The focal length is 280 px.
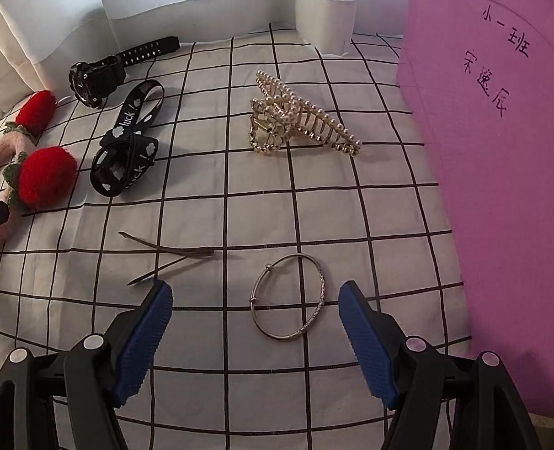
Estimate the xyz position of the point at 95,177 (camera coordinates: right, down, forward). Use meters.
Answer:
(-0.132, -0.034, 0.173)

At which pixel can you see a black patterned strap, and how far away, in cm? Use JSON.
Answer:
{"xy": [131, 146], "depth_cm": 17.4}

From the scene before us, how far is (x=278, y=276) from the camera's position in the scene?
0.555 feet

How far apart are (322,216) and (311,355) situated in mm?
88

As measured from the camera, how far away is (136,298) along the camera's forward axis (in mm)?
162

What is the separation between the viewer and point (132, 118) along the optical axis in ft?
0.721

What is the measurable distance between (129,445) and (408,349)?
174 millimetres

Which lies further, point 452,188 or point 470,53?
point 452,188

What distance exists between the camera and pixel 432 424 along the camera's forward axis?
0.042 m

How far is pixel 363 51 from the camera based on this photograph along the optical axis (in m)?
0.259

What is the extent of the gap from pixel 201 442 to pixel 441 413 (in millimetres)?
150

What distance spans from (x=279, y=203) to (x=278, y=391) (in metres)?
0.119

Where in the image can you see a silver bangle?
(291, 297)

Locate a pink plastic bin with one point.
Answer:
(529,137)

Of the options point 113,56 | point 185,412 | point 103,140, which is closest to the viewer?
point 185,412

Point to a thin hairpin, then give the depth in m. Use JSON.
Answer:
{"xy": [193, 253], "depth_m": 0.174}

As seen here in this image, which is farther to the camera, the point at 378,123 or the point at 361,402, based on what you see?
the point at 378,123

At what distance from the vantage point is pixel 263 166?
0.201 metres

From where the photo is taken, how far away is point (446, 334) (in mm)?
149

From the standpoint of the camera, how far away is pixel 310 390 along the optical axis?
141mm

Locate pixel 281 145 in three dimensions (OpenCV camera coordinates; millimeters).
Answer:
(4, -61, 209)
